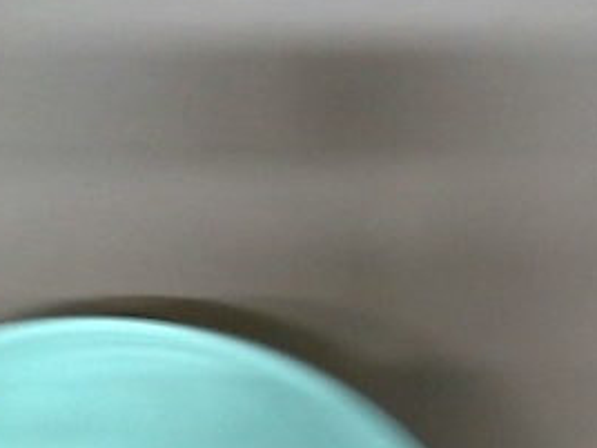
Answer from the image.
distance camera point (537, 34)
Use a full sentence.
The depth of point (537, 34) is 213mm.
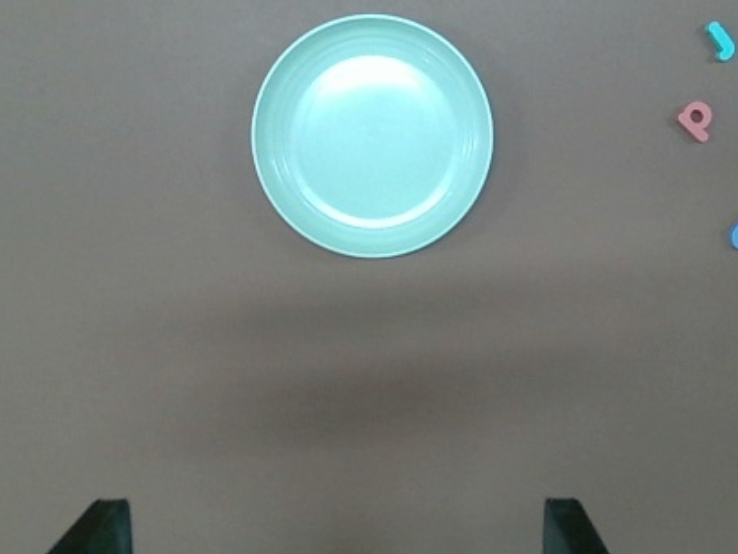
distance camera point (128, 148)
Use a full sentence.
The depth of point (128, 148) is 599mm.
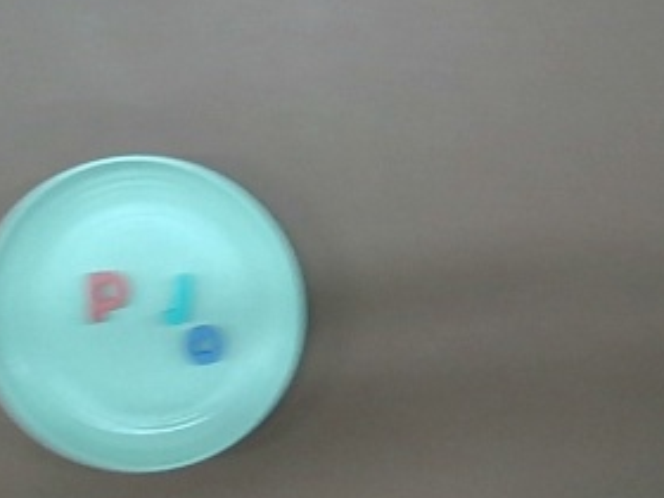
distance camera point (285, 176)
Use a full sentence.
The depth of point (285, 176) is 584mm.
